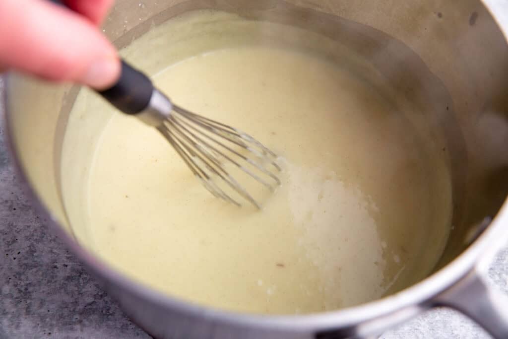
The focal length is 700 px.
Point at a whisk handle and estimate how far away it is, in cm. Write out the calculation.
Pixel: (129, 91)
Edge pixels: (116, 107), (143, 73)
Apparent size = sqrt((143 - 116)^2 + (107 - 73)^2) = 43 px
Physical size: about 2.1 cm
Distance = focal length * physical size / apparent size = 700 * 2.1 / 43 = 34.2 cm
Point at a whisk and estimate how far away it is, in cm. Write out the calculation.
Pixel: (197, 138)
Edge pixels: (116, 83), (272, 190)
Apparent size = sqrt((272 - 116)^2 + (190 - 83)^2) = 189 px
Physical size: about 11.7 cm
Distance = focal length * physical size / apparent size = 700 * 11.7 / 189 = 43.3 cm
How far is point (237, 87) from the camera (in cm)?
50.0
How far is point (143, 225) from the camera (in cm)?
44.4
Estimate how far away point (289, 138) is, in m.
0.476
